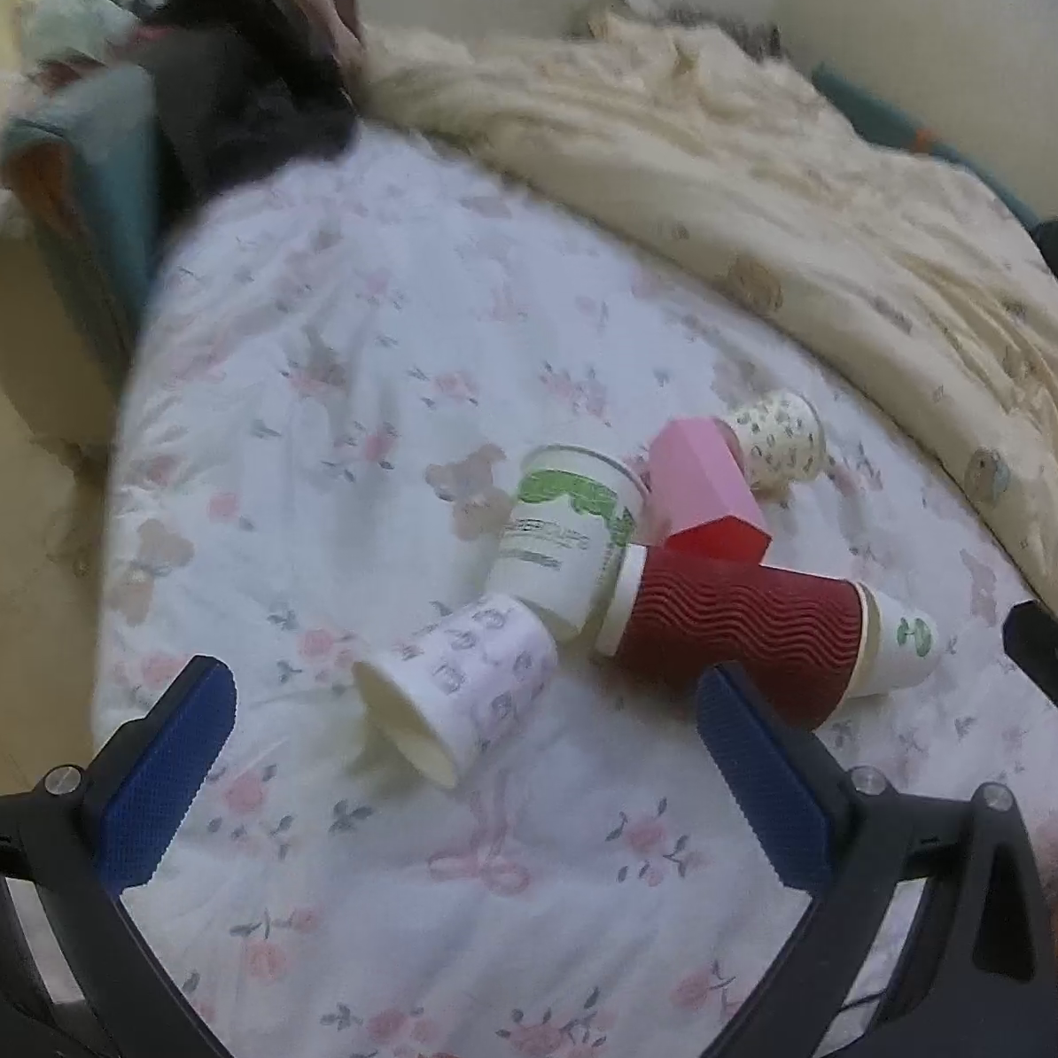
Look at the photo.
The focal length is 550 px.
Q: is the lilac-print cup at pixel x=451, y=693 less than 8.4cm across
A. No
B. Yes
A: B. Yes
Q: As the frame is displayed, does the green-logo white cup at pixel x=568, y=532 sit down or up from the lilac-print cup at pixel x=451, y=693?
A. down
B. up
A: B. up
